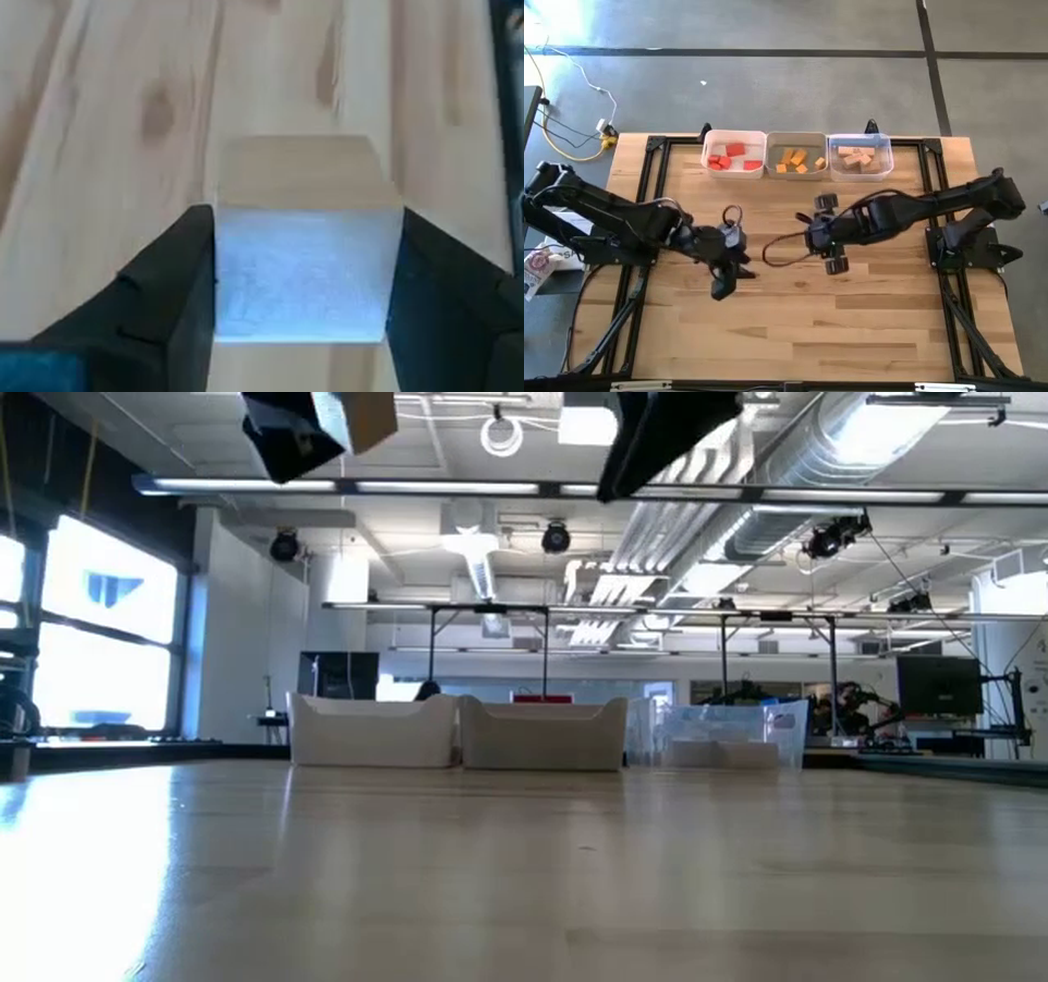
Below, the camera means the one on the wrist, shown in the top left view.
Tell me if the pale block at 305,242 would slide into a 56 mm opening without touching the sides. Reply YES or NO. YES
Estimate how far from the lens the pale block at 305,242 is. Approx. 9 cm
